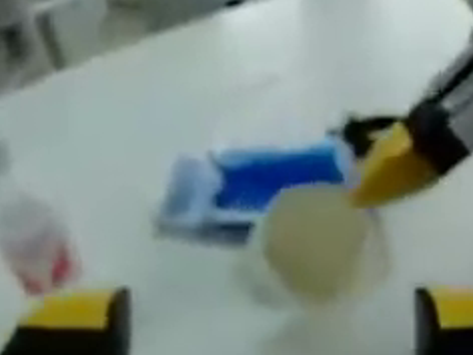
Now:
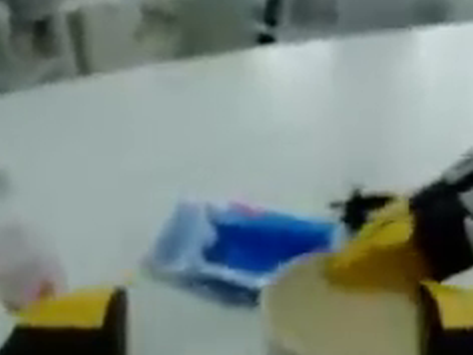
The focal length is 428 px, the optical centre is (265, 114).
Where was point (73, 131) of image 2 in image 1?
[63, 118]
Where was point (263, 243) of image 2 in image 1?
[273, 177]
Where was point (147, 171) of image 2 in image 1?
[142, 138]
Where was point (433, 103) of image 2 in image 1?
[411, 30]
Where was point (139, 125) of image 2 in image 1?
[126, 99]
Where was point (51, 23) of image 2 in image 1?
[21, 28]
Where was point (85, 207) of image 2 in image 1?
[88, 183]
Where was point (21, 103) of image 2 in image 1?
[6, 105]
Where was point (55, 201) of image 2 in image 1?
[57, 184]
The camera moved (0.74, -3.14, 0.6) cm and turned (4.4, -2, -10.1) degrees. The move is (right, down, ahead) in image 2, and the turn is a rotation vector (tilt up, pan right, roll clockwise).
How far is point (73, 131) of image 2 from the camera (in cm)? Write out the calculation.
In image 1: (63, 118)
Lens distortion: too large to triangulate
Depth by eye ≈ 73.7 cm
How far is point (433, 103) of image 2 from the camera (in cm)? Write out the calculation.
In image 1: (411, 30)
Lens distortion: too large to triangulate
Depth by eye ≈ 85.9 cm
